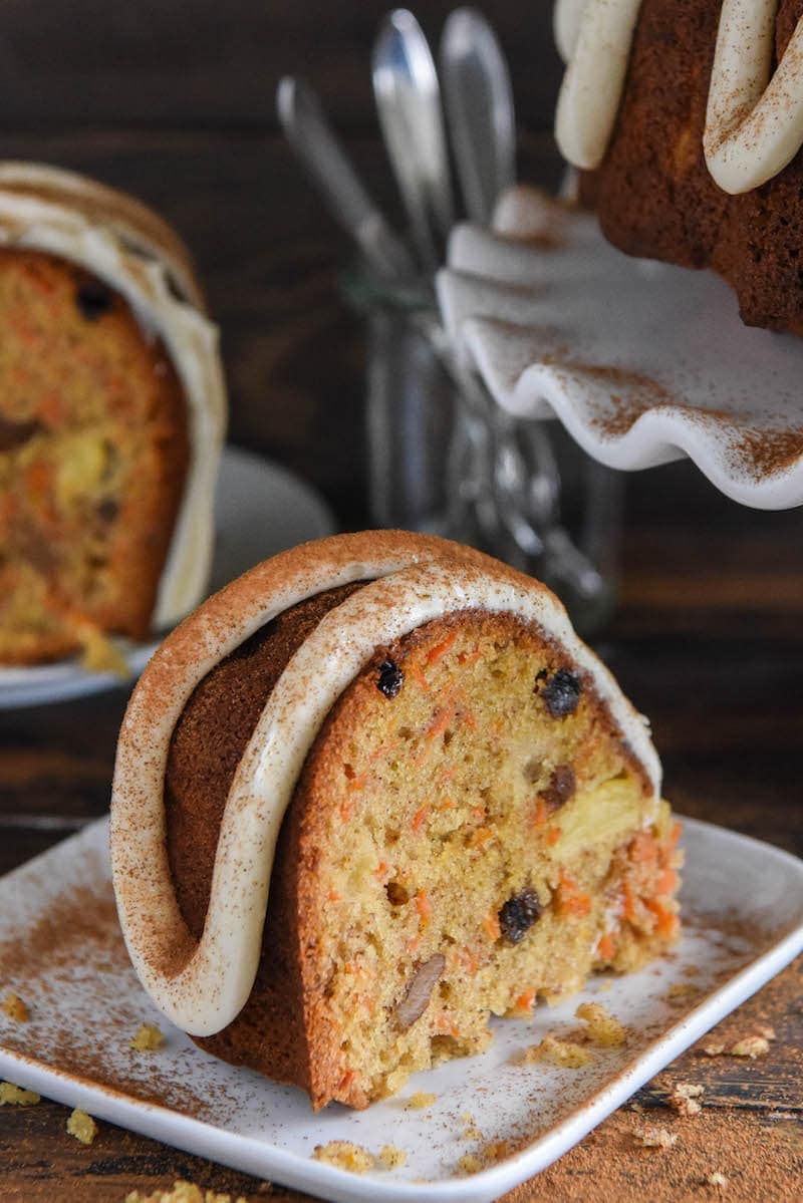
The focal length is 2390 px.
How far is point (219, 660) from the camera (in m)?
0.426
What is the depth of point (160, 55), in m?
0.713
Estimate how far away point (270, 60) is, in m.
0.715
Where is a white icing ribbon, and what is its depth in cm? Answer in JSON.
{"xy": [279, 763], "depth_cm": 40.2}
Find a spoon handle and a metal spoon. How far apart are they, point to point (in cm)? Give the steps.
Spoon handle: at (338, 180), depth ≈ 61.2 cm
Metal spoon: at (413, 128), depth ≈ 60.8 cm
Gap in the image plane ≈ 2.3 cm
Depth gap = 61.2 − 60.8 = 0.4 cm
Straight-line distance = √(gap in the image plane² + depth gap²) = √(2.3² + 0.4²) = 2.3 cm
